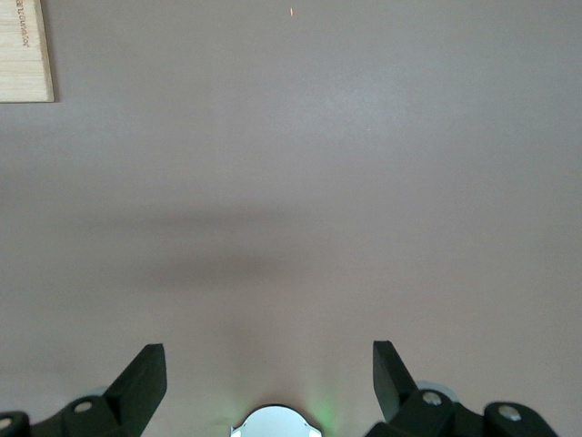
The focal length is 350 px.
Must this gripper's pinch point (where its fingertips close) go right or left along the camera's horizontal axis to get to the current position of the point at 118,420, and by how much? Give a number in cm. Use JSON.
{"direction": "left", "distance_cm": 4.6}

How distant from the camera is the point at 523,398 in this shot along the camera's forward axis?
705 mm

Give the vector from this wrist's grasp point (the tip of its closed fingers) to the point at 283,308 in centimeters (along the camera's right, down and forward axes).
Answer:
(-0.9, 11.1, 51.9)

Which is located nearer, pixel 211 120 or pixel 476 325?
pixel 211 120

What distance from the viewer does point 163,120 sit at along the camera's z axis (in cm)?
61.8

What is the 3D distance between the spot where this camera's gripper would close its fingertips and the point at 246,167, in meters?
0.497

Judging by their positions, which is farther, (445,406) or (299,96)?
(299,96)

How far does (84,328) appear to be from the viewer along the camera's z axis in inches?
27.76

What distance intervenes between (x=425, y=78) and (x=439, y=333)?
1.554ft

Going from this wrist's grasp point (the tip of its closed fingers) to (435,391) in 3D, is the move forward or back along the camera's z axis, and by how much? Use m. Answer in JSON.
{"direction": "back", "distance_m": 0.056}

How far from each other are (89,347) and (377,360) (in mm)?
758

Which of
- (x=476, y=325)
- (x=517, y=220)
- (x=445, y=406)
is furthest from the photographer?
(x=476, y=325)

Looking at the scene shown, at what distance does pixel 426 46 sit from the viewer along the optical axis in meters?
0.580

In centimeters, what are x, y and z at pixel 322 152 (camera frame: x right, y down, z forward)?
(5.1, -11.9, 62.1)

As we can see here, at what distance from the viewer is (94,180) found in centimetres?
64.4

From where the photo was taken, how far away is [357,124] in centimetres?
60.9

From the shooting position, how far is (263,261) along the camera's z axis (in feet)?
2.182

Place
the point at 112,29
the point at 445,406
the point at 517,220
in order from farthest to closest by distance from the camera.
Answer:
the point at 517,220 → the point at 112,29 → the point at 445,406

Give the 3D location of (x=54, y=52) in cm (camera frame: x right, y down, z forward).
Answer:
(-41.2, -28.8, 60.0)

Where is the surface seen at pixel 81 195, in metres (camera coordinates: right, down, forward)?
(-0.394, -0.046, 0.650)

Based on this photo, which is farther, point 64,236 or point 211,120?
point 64,236

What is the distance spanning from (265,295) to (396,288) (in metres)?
0.250

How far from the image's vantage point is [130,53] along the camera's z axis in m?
0.597

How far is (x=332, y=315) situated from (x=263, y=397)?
232mm

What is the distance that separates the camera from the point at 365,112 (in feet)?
1.984

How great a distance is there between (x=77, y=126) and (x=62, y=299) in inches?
13.48

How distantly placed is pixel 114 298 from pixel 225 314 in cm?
22.2
